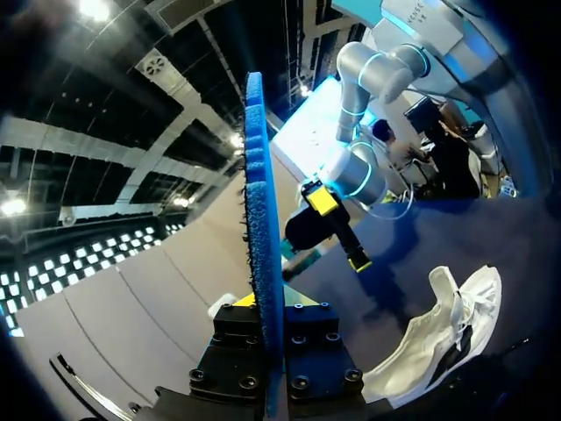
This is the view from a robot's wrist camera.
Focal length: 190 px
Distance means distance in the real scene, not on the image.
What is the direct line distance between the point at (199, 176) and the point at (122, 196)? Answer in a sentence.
The direct distance between the point at (199, 176) and the point at (122, 196) works out to 9.6 feet.
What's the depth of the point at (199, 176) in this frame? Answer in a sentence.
Looking through the camera, the point at (199, 176) is about 20.4 feet away.
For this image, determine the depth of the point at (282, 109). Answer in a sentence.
The camera is separated from the point at (282, 109) by 20.3 feet.
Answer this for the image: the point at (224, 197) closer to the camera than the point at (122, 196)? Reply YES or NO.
YES
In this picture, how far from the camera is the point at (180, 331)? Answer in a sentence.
The camera's distance to the point at (180, 331) comes out to 5.2 feet.
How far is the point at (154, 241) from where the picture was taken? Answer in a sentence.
The point at (154, 241) has a depth from the camera of 18.0 feet.
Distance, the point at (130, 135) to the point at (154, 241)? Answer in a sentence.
The distance separating the point at (130, 135) and the point at (154, 241) is roughly 12.6 feet.
